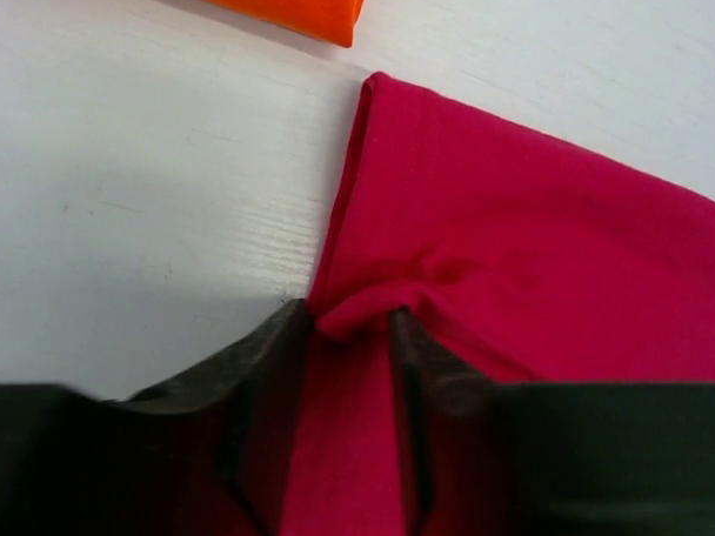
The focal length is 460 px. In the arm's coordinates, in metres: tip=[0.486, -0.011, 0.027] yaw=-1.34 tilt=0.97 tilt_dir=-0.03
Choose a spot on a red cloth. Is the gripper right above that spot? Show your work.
Red cloth: pixel (549, 261)
Where the gripper would land: (345, 312)
Error right in the image ≈ 0.077 m
Error up in the image ≈ 0.017 m
Image right, in the arm's axes = (cos(yaw), sin(yaw)) = (cos(-1.34), sin(-1.34)) = (0.229, -0.973)
Image up, in the arm's axes = (-sin(yaw), cos(yaw)) = (0.973, 0.229)
Move = error right · image right + error up · image up = 0.077 · (0.229, -0.973) + 0.017 · (0.973, 0.229) = (0.034, -0.071) m
Target = tip + move = (0.486, -0.011) + (0.034, -0.071) = (0.520, -0.082) m
Length of the move = √(0.034² + (-0.071)²) = 0.079 m
Lined up (within 0.02 m)? 0.079 ≥ 0.02, so no
